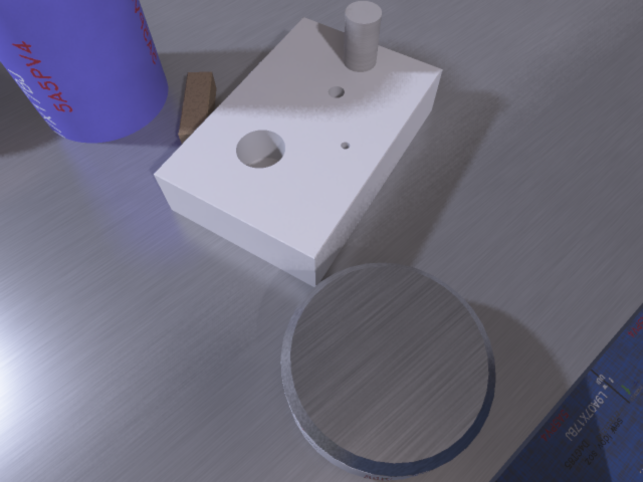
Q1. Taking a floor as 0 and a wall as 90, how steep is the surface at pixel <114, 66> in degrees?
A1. ~89 degrees

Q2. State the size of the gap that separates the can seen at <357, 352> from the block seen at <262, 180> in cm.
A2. ~1 cm

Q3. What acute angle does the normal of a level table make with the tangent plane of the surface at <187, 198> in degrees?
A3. ~0 degrees

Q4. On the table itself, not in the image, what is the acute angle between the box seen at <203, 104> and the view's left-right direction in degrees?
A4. ~88 degrees

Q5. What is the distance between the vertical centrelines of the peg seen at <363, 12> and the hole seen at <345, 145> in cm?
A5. ~6 cm

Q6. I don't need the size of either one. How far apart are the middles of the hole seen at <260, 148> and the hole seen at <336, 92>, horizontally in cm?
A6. ~6 cm

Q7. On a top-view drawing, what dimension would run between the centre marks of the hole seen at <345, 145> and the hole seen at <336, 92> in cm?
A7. ~4 cm

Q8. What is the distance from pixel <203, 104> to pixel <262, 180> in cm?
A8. ~8 cm

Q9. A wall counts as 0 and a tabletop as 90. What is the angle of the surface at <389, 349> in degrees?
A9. ~90 degrees

